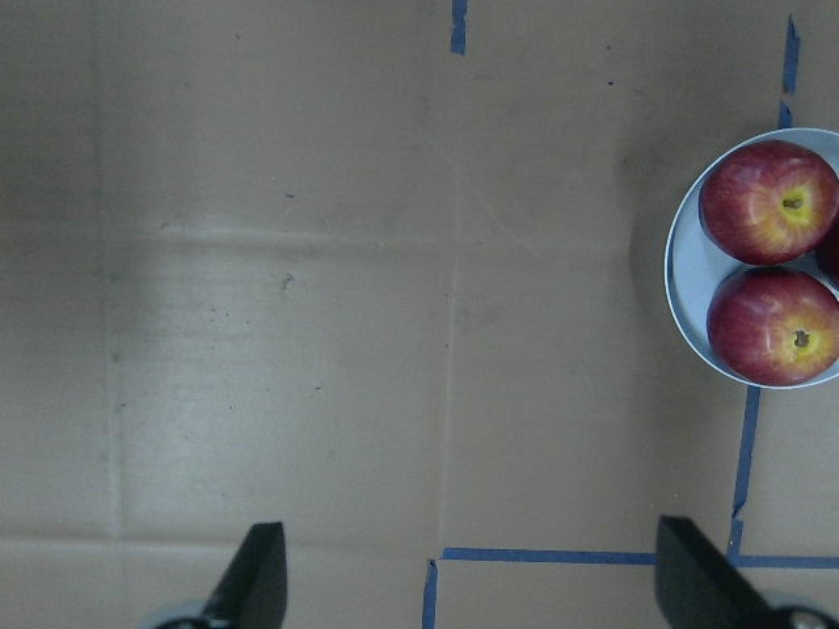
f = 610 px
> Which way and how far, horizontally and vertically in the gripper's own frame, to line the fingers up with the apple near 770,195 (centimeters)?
Go 19.6 centimeters right and 10.9 centimeters up.
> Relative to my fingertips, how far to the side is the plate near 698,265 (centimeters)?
My estimate is 18.2 centimeters right.
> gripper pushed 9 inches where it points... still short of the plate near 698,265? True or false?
True.
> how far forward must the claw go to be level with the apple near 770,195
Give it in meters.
Approx. 0.220 meters.
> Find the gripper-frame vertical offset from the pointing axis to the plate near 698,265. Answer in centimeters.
Shift 6.5 centimeters up.
